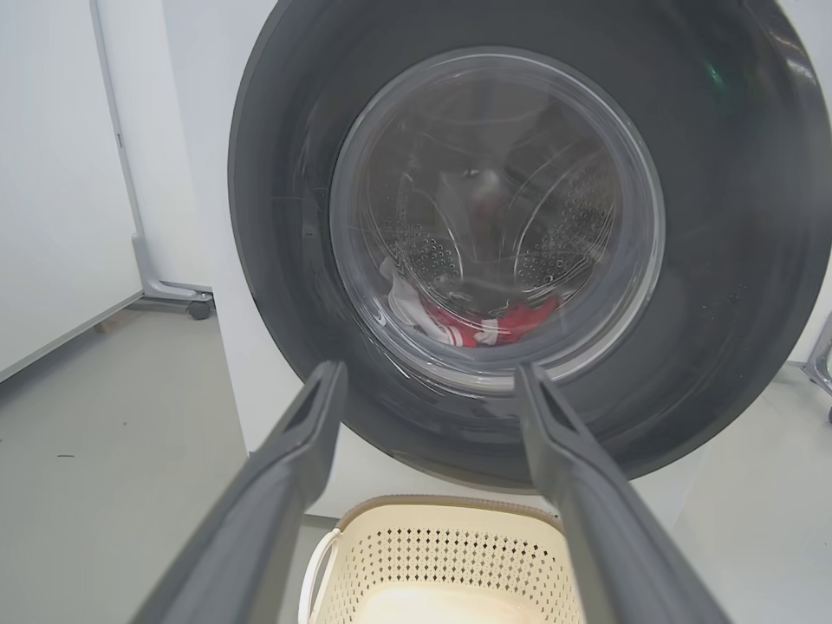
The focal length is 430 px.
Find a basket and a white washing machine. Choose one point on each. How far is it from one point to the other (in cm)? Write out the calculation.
Basket: at (435, 560), depth ≈ 55.7 cm
White washing machine: at (516, 180), depth ≈ 42.5 cm
Gap across the image ≈ 45.7 cm
Depth gap = 55.7 − 42.5 = 13.2 cm
Straight-line distance = √(gap across the image² + depth gap²) = √(45.7² + 13.2²) = 47.6 cm
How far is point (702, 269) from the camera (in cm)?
35.4
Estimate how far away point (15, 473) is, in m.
0.70
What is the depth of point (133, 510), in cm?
65.6
